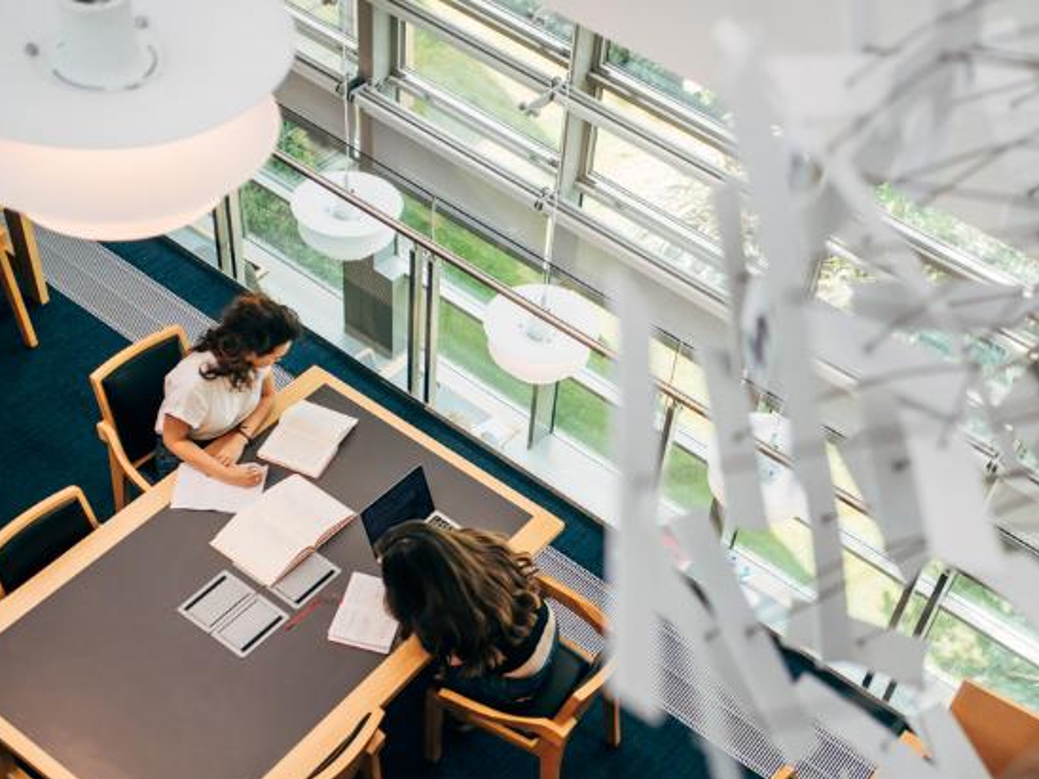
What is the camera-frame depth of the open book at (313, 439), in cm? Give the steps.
Opposite edges: (326, 406), (286, 468)
Real size across the view ≈ 27.5 cm
Size in the image = √((326 − 286)² + (468 − 406)²) = 74 px
Focal length ≈ 1310 px
Distance from the camera = focal length × real size / size in the image = 1310 × 27.5 / 74 = 486.8 cm
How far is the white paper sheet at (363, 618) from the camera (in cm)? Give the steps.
Opposite edges: (378, 576), (357, 648)
Real size across the view ≈ 25.1 cm
Size in the image = √((378 − 357)² + (648 − 576)²) = 75 px
Distance from the camera = focal length × real size / size in the image = 1310 × 25.1 / 75 = 438.4 cm
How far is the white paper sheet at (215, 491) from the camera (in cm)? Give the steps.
Opposite edges: (175, 481), (261, 492)
Real size across the view ≈ 30.9 cm
Size in the image = √((261 − 175)² + (492 − 481)²) = 87 px
Distance from the camera = focal length × real size / size in the image = 1310 × 30.9 / 87 = 465.3 cm
